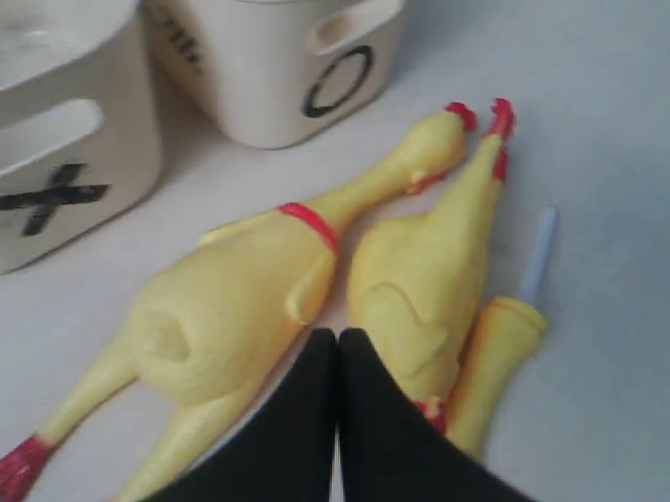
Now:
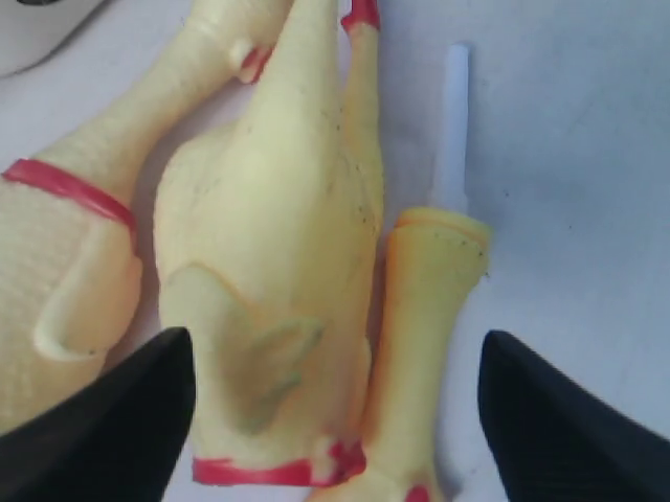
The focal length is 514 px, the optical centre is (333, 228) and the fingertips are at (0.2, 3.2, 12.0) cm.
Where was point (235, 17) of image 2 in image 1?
[423, 157]
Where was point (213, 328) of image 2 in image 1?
[396, 320]
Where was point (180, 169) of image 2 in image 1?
[384, 233]
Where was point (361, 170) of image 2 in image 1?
[478, 264]
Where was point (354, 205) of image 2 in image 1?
[474, 281]
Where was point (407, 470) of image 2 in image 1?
[466, 447]
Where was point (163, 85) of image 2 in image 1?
[376, 183]
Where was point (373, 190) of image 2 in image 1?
[480, 278]
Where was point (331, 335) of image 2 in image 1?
[449, 347]
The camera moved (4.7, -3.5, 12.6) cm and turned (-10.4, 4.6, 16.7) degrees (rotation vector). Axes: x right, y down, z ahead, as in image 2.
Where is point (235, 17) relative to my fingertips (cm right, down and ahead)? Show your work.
Match in image 1: (423, 157)
Lens distortion: small
With the camera's turn undone = (423, 157) rotated by (10.4, -4.6, -16.7) degrees = (346, 43)
Shift in x = 346 - 235 = 111 px
Pixels from centre = 346 - 333 = 13 px
Depth = (focal length * move right - pixels from centre * move ahead) / shift = (514 * 4.7 - 13 * 12.6) / 111 = (2415.8 - 163.8) / 111 = 2252 / 111 = 20.3 cm
Right of the camera = (x - centre x) * depth / focal length = (235 - 333) * 20.3 / 514 = -3.9 cm
Down from the camera = (y - centre y) * depth / focal length = (17 - 228) * 20.3 / 514 = -8.3 cm
Offset = (right, down, depth) - fingertips = (-3.9, -8.3, 20.3) - (0.2, 3.2, 12.0) = (-4.1, -11.5, 8.3) cm
Between the fingers? no
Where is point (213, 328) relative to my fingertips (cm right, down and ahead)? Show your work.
Match in image 1: (396, 320)
Lens distortion: small
With the camera's turn undone = (396, 320) rotated by (10.4, -4.6, -16.7) degrees = (364, 211)
Shift in x = 364 - 213 = 151 px
Pixels from centre = 364 - 333 = 31 px
Depth = (focal length * move right - pixels from centre * move ahead) / shift = (514 * 4.7 - 31 * 12.6) / 151 = (2415.8 - 390.6) / 151 = 2025.2 / 151 = 13.4 cm
Right of the camera = (x - centre x) * depth / focal length = (213 - 333) * 13.4 / 514 = -3.1 cm
Down from the camera = (y - centre y) * depth / focal length = (328 - 228) * 13.4 / 514 = 2.6 cm
Offset = (right, down, depth) - fingertips = (-3.1, 2.6, 13.4) - (0.2, 3.2, 12.0) = (-3.3, -0.6, 1.4) cm
Between the fingers? no
